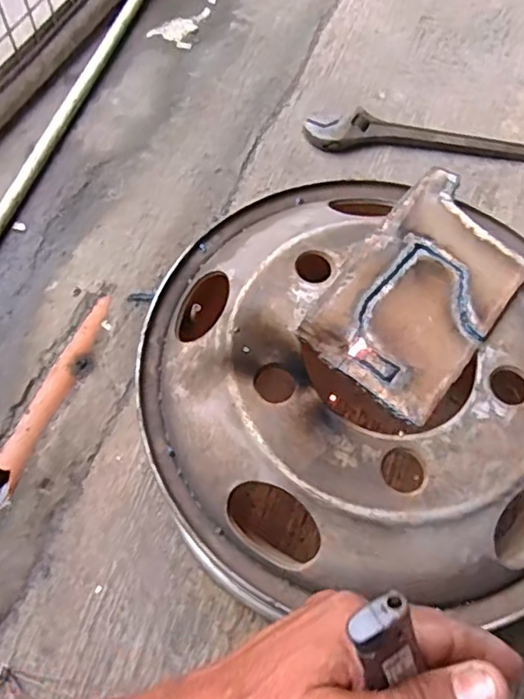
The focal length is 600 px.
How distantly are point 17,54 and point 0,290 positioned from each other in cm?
37.2

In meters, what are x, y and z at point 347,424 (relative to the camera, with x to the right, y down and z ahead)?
(0.068, 0.059, 0.486)

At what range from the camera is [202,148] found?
2.835 feet

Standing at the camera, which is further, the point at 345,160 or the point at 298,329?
the point at 345,160

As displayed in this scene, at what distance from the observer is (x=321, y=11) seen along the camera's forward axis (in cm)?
106.7

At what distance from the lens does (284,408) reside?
1.614ft

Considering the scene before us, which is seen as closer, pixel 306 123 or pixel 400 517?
pixel 400 517

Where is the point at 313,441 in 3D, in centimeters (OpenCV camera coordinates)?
(4.0, 7.2, 47.7)

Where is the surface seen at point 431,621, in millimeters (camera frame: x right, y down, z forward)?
(71, 114, 260)

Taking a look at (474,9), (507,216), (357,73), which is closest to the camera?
(507,216)

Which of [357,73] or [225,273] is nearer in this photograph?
[225,273]

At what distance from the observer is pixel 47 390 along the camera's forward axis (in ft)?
2.264

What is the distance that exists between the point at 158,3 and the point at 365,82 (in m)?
0.396

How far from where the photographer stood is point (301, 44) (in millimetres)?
1015

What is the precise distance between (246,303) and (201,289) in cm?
6.1

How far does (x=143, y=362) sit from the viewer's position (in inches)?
21.57

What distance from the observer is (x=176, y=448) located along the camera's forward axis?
1.673 feet

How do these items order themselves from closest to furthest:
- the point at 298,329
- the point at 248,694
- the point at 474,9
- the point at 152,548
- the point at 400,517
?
1. the point at 248,694
2. the point at 400,517
3. the point at 298,329
4. the point at 152,548
5. the point at 474,9

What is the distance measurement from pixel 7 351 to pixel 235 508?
33.1 centimetres

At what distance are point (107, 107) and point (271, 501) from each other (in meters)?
0.642

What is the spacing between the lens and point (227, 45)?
98.7 centimetres

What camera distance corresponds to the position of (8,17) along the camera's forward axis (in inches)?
32.36
